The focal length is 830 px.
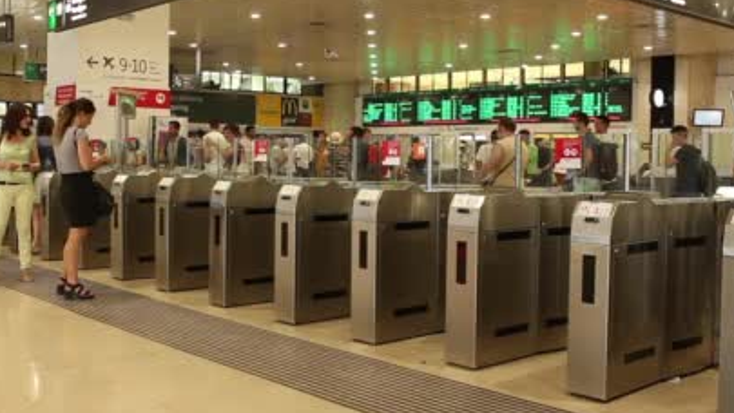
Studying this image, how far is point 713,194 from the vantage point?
18.0 feet

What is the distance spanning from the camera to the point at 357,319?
554 centimetres

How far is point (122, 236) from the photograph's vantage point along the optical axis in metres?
7.55

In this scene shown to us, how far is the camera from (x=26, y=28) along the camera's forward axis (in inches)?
648

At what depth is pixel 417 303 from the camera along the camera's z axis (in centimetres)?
578

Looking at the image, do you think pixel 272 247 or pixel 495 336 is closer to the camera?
pixel 495 336

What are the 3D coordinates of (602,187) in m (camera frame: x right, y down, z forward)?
(1.56, -0.13, 5.66)

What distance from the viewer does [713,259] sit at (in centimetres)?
527

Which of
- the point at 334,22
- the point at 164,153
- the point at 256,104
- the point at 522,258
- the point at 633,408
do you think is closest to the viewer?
the point at 633,408

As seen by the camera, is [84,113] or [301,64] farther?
[301,64]

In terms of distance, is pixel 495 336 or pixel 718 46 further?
pixel 718 46

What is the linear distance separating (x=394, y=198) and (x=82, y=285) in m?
2.79

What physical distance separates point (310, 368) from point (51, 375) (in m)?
1.41

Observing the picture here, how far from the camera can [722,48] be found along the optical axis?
1864 cm

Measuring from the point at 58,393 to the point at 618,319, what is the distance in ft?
9.36

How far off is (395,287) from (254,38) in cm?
1295

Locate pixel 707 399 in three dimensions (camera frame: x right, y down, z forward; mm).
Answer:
(1779, 1010, 4527)

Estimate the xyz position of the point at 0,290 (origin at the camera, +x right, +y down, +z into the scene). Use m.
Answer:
(-3.05, 0.70, 6.76)

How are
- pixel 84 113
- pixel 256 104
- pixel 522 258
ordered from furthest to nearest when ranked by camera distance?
1. pixel 256 104
2. pixel 84 113
3. pixel 522 258

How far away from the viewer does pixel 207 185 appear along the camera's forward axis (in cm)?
725

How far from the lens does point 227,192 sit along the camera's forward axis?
6389 mm

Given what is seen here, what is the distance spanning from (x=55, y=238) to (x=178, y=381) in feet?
16.5

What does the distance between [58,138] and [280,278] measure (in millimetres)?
2108
